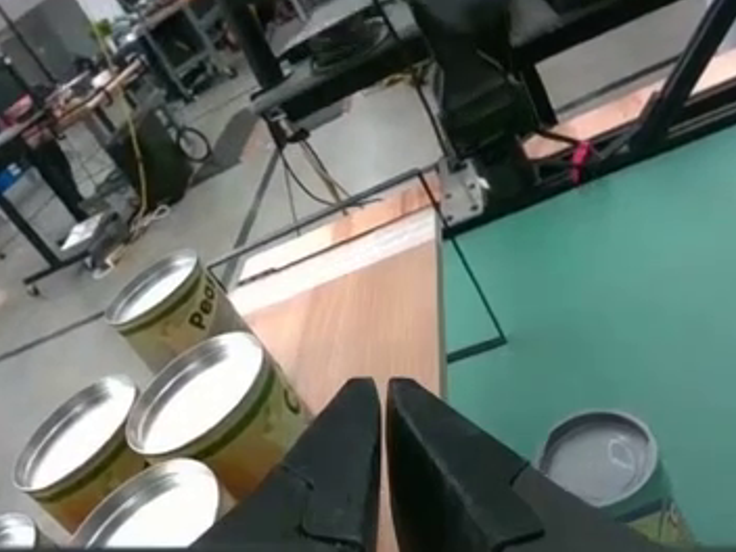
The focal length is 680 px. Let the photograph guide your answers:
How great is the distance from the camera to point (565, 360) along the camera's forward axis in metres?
0.55

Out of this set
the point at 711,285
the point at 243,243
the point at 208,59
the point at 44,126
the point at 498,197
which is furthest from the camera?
the point at 208,59

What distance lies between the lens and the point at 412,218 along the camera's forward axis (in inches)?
20.79

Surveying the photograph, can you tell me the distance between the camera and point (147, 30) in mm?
5024

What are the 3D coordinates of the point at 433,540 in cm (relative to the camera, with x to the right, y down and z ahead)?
(0.7, 2.9, 7.6)

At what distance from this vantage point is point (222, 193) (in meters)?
4.12

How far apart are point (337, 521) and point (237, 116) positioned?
5163mm

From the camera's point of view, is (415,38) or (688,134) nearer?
(688,134)

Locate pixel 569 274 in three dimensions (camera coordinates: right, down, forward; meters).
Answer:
(0.181, -0.001, 0.626)

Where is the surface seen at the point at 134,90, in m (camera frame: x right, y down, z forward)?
(-1.743, -1.380, 4.953)

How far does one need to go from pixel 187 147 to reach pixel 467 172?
426.2 cm

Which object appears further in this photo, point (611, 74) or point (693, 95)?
point (611, 74)

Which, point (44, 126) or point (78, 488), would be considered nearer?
point (78, 488)

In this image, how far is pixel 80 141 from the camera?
4727 mm

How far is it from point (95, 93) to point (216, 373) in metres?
4.85

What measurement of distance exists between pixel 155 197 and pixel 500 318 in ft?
13.65

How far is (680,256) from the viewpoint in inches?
22.72

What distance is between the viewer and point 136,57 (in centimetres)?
500.8

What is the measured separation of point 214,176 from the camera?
14.639 ft

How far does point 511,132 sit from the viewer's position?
71.9 cm

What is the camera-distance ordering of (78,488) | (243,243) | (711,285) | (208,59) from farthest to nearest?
(208,59), (243,243), (711,285), (78,488)

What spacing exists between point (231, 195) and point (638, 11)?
3250 millimetres

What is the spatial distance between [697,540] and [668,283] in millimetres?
231
